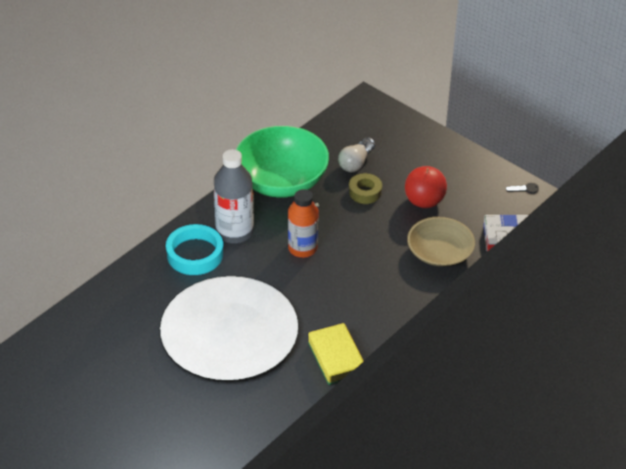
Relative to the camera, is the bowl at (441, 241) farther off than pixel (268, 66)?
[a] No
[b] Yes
a
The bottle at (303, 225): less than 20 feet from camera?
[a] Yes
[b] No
a
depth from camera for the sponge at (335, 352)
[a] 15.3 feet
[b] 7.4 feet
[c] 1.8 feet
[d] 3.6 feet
b
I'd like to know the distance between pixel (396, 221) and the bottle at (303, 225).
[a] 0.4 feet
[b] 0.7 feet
b
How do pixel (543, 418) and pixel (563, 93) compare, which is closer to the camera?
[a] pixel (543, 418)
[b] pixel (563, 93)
a
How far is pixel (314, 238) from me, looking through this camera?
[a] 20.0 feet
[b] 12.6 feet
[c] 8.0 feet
c
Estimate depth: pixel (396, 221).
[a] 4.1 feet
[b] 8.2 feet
b
